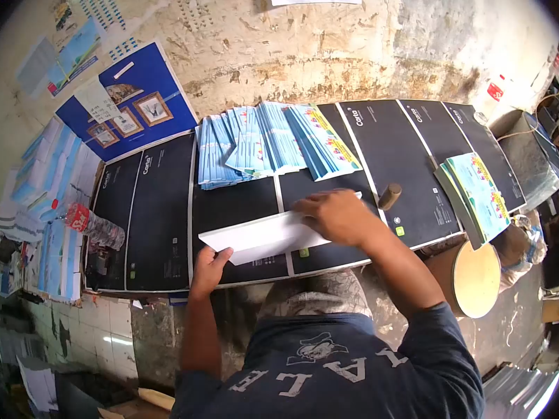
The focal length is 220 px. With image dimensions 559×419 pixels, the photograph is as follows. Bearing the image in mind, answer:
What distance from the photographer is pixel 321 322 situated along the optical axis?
46.6cm

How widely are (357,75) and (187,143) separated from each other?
2.354ft

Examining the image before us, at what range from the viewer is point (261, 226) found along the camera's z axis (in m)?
0.392

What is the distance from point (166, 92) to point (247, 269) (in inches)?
26.03

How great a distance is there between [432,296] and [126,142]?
115.3cm

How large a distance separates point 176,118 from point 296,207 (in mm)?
677

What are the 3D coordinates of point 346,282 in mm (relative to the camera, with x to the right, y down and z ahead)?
(187, 201, 553)

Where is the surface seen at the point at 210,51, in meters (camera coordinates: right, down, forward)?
(-0.215, -0.495, 0.512)

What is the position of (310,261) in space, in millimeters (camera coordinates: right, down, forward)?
(83, 140, 560)

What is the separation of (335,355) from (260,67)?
792mm

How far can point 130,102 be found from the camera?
0.588 metres

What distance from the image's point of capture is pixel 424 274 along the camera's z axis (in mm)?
276

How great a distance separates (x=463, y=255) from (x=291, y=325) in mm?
804

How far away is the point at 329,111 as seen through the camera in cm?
74.6

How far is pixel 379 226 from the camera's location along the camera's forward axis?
29.9cm

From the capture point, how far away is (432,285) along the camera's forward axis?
26.8 centimetres

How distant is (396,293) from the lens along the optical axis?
0.293 meters

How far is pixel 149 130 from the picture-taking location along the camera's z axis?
2.448 feet
